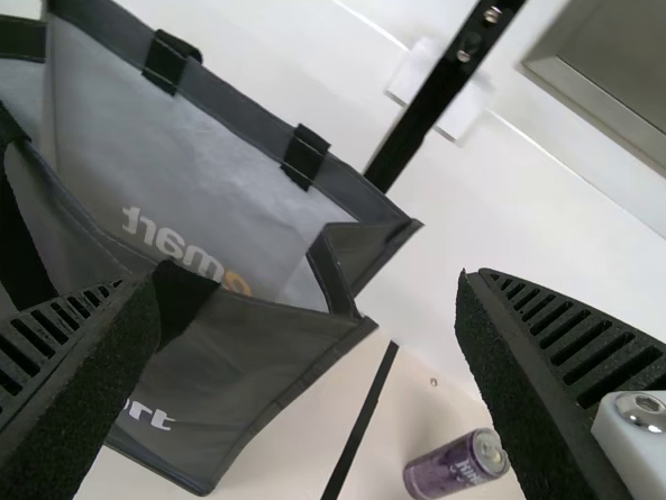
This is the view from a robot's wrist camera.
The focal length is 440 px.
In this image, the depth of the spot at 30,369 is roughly 0.078 meters.
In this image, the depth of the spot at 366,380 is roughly 0.685 meters.
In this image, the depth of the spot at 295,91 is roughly 0.565 meters.
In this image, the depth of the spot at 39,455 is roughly 0.066 meters.
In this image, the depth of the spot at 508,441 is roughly 0.082 meters.
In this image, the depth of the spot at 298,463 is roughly 0.561 meters.
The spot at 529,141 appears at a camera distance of 0.484 meters.
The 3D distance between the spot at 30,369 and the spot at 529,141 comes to 0.508 meters.
